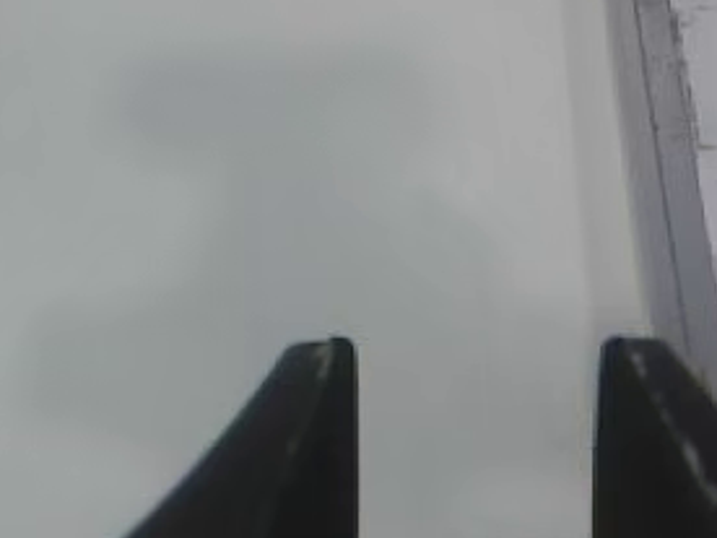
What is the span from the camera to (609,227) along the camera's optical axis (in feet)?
1.17

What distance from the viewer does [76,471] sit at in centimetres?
34.2

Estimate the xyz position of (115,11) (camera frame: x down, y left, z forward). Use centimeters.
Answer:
(-8.5, 8.1, 42.4)

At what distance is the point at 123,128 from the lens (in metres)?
0.40

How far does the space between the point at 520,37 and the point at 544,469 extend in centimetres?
14.2

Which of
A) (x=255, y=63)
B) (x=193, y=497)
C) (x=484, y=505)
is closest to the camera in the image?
(x=193, y=497)

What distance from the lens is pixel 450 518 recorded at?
322mm

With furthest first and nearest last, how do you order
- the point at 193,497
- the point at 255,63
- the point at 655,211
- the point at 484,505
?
the point at 255,63
the point at 655,211
the point at 484,505
the point at 193,497

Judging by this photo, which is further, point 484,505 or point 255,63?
point 255,63

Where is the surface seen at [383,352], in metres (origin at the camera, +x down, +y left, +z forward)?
(0.022, -0.007, 0.347)

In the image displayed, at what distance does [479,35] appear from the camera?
1.314ft

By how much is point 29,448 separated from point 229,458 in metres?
0.26

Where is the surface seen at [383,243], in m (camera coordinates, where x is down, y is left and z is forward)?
(-0.007, -0.007, 0.365)

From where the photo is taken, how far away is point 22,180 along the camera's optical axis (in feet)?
1.29

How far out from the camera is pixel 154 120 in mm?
398

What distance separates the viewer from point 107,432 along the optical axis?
346mm

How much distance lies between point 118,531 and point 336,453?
240mm

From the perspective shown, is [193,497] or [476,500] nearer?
[193,497]

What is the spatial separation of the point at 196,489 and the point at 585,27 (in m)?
0.33

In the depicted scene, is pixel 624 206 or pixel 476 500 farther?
pixel 624 206

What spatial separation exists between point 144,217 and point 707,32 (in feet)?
0.59

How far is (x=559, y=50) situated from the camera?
39.4cm

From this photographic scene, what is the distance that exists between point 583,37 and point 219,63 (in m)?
0.12
